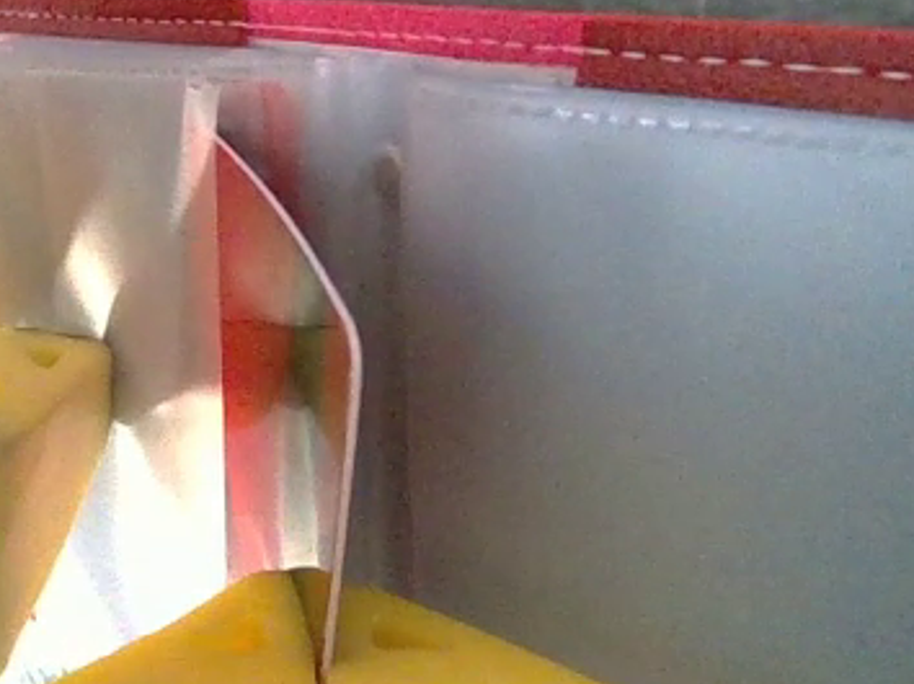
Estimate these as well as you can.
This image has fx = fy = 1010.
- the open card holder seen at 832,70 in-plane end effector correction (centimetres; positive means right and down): 3.5, -5.3
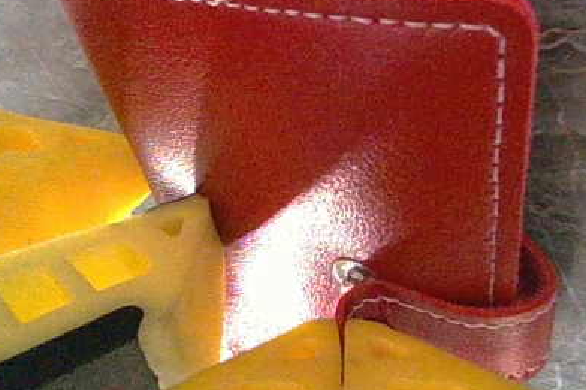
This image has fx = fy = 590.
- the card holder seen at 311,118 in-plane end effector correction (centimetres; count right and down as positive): -0.5, -3.8
